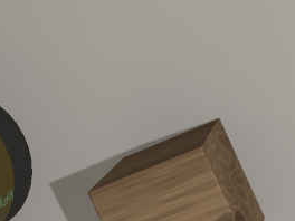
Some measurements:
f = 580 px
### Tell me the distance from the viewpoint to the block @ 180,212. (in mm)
173mm

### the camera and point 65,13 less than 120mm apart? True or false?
false

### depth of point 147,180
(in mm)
174mm

